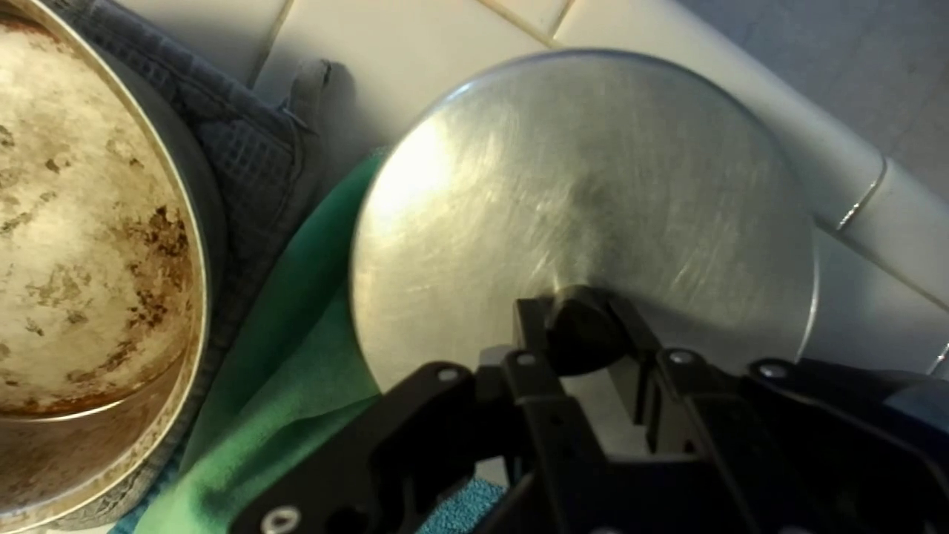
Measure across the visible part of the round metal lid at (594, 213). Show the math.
Actual span ≈ 13.7 cm
Endpoints: (358, 226), (803, 203)
Span in pixels = √((803 − 358)² + (226 − 203)²) = 446 px
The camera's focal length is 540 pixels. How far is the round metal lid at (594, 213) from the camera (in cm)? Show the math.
Depth = focal length × actual span ÷ span in pixels = 540 × 13.7 ÷ 446 = 16.6 cm
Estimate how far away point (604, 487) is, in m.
0.079
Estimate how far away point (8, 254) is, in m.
0.189
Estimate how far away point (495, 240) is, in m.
0.168
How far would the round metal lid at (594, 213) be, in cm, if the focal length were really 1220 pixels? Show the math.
Depth = focal length × actual span ÷ span in pixels = 1220 × 13.7 ÷ 446 = 37.5 cm
